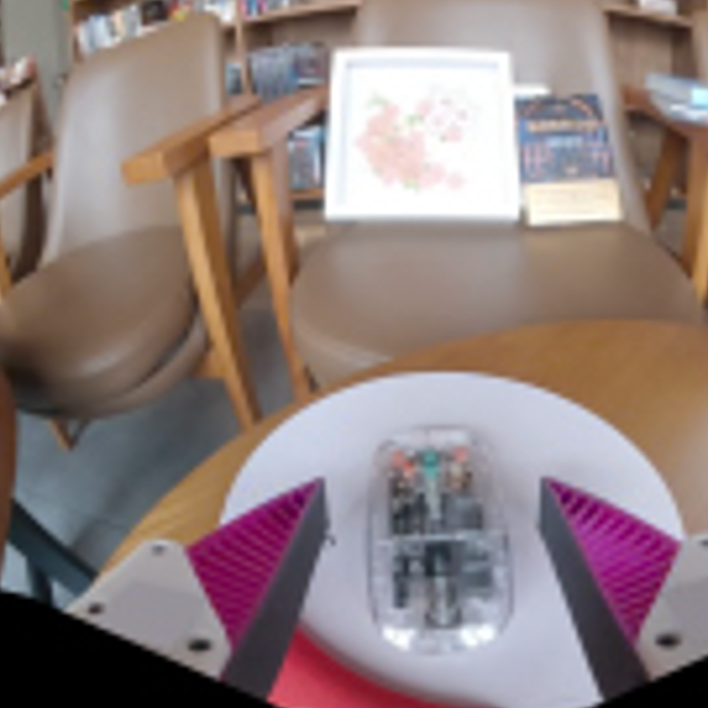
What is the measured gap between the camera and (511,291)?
51.2 centimetres

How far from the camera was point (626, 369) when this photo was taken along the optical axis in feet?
0.865

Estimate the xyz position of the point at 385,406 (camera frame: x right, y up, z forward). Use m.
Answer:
(0.018, -0.031, 0.272)

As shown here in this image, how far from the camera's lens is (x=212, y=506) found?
23.5 centimetres

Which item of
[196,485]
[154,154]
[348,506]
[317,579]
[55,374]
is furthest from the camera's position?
[55,374]

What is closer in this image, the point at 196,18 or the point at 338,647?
the point at 338,647

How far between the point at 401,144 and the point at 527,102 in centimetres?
21.5

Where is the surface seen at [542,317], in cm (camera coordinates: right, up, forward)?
(20.3, 3.8, 46.6)

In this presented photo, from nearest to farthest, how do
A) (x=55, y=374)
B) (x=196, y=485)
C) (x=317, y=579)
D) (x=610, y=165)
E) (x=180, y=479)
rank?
(x=317, y=579)
(x=196, y=485)
(x=55, y=374)
(x=610, y=165)
(x=180, y=479)

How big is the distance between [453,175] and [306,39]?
1.430 metres

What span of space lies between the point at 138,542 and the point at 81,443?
1.006 meters

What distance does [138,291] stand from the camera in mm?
651

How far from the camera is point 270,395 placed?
1.091 metres

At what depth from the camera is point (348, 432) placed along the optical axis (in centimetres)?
26.1

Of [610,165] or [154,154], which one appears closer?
[154,154]

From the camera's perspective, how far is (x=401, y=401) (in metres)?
0.274

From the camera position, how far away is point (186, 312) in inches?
25.20

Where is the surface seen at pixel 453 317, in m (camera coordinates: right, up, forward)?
(0.107, 0.039, 0.486)

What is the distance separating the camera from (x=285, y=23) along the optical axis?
1539mm

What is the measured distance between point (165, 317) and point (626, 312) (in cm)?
59.4

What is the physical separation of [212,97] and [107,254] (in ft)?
1.171

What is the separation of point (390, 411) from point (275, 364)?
3.071ft

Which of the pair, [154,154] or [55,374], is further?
[55,374]
